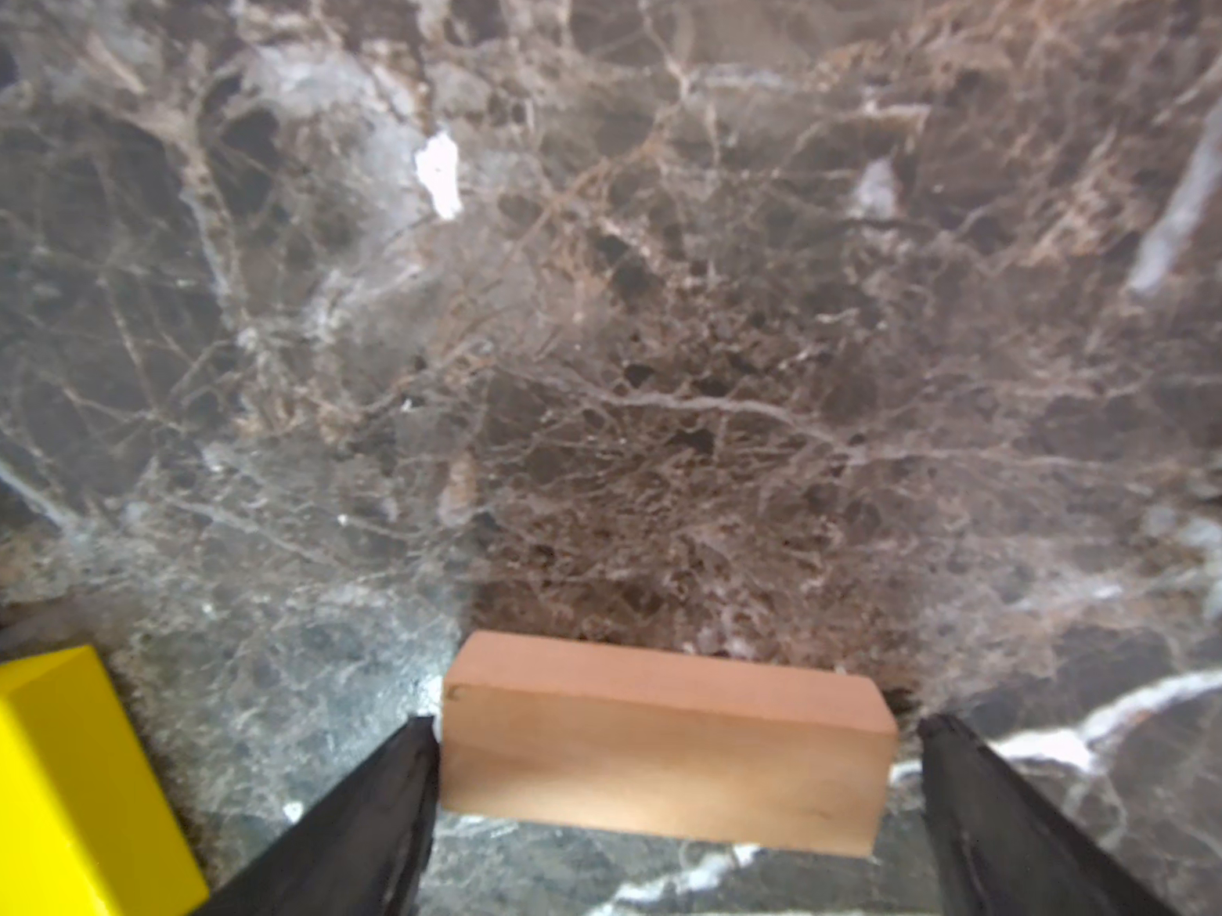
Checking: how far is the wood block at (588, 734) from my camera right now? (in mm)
84
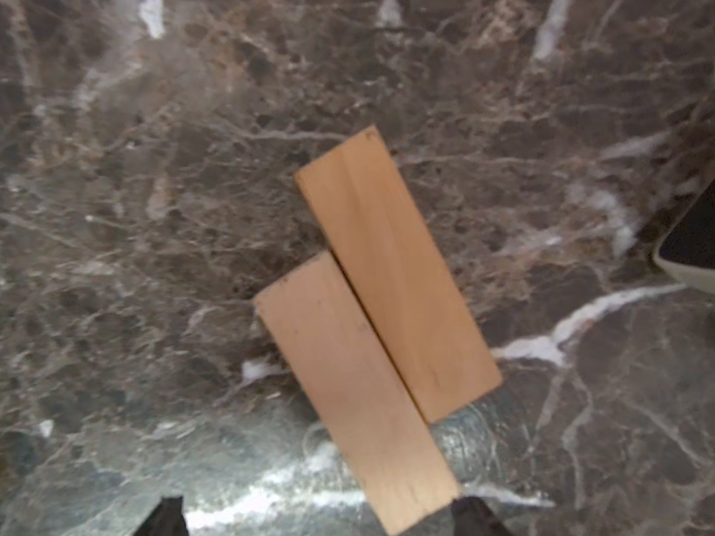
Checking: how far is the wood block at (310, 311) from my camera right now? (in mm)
120
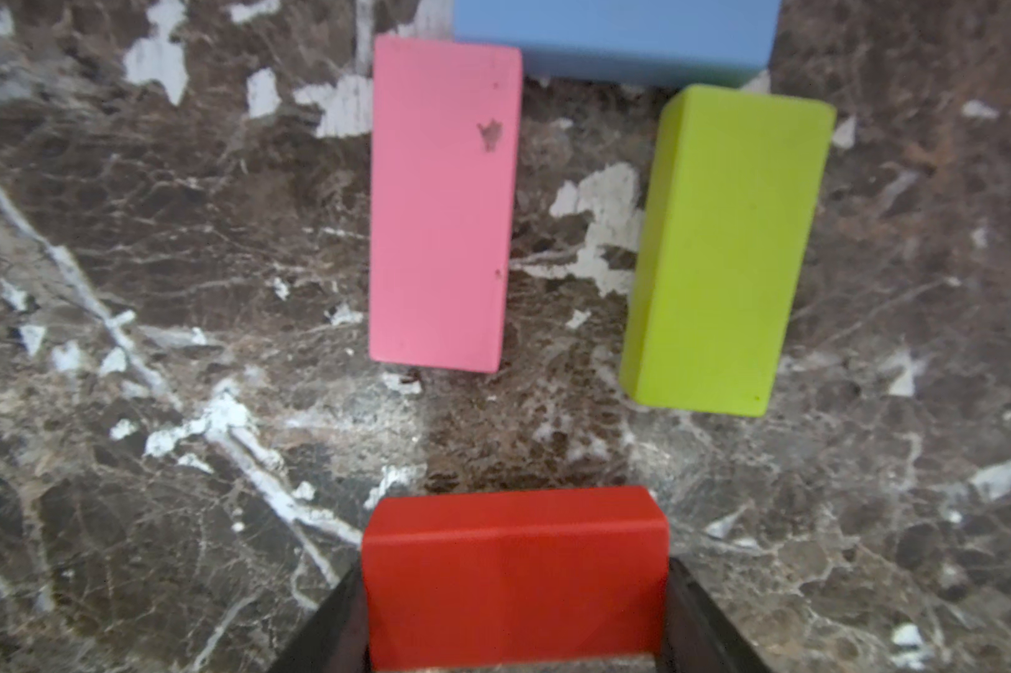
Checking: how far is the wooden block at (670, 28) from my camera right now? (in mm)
78
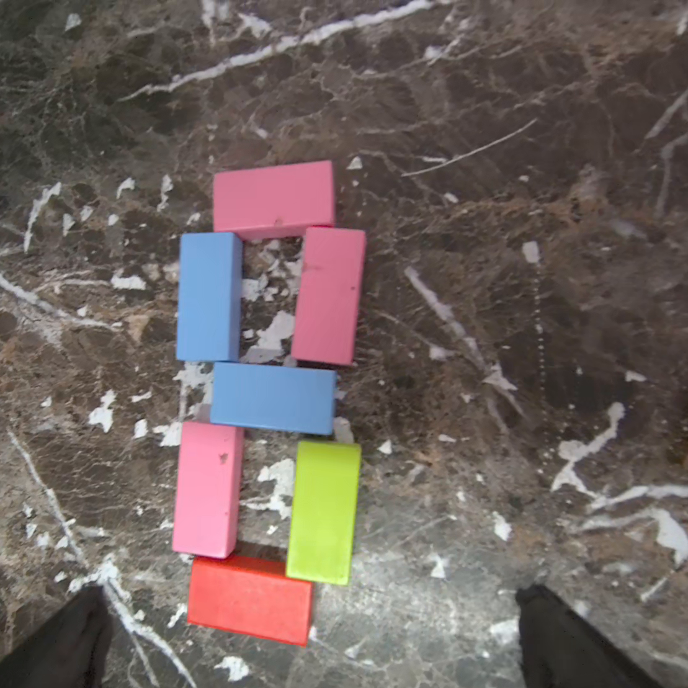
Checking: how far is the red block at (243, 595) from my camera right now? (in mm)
203
